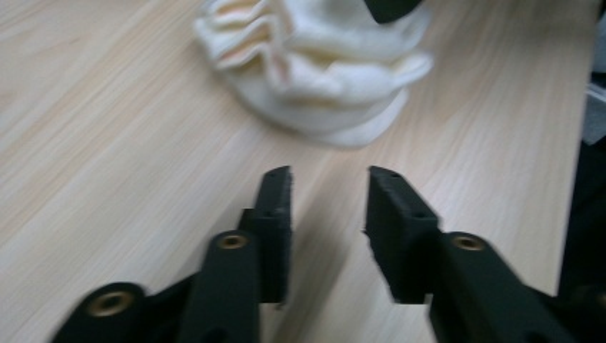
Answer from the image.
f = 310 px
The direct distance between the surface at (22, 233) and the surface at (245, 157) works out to 8.3 centimeters.
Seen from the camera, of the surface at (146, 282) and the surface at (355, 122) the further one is the surface at (355, 122).
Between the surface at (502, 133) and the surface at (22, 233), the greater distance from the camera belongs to the surface at (502, 133).
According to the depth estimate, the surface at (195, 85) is 14.3 centimeters from the camera.
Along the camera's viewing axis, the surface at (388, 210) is 8.1 centimeters out.
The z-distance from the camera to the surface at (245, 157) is 13.1 centimeters.
